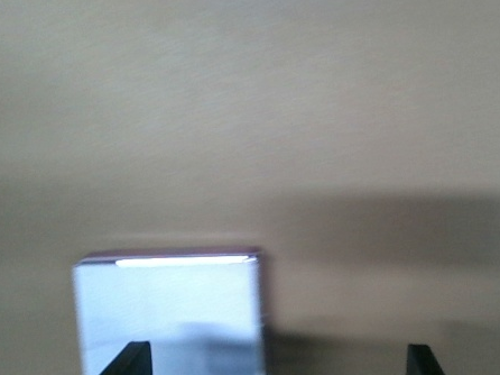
### Horizontal alignment with the phone seen at (x=168, y=346) requires moving which way, left or right? Reply in plain English.
Left, judging by the image.

### Distance of the phone seen at (x=168, y=346) from the lens? Reply in plain English.
About 17.6 cm.

